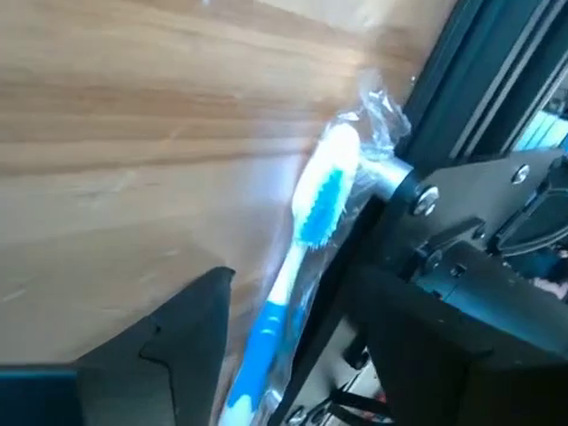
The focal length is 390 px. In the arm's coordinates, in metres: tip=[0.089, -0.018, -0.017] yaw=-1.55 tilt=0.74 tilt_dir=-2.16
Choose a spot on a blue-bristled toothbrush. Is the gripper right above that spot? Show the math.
Blue-bristled toothbrush: pixel (321, 211)
Going straight down, the gripper lands at: (268, 248)
Offset right in the image ≈ 0.015 m
Offset up in the image ≈ 0.011 m
Image right, in the arm's axes = (cos(yaw), sin(yaw)) = (cos(-1.55), sin(-1.55)) = (0.021, -1.000)
Image up, in the arm's axes = (-sin(yaw), cos(yaw)) = (1.000, 0.021)
Move = offset right · image right + offset up · image up = 0.015 · (0.021, -1.000) + 0.011 · (1.000, 0.021) = (0.011, -0.015) m
New position = tip + move = (0.089, -0.018) + (0.011, -0.015) = (0.100, -0.033) m
Distance to move = √(0.011² + (-0.015)²) = 0.019 m
Lined up (within 0.02 m)? 0.019 < 0.02, so yes
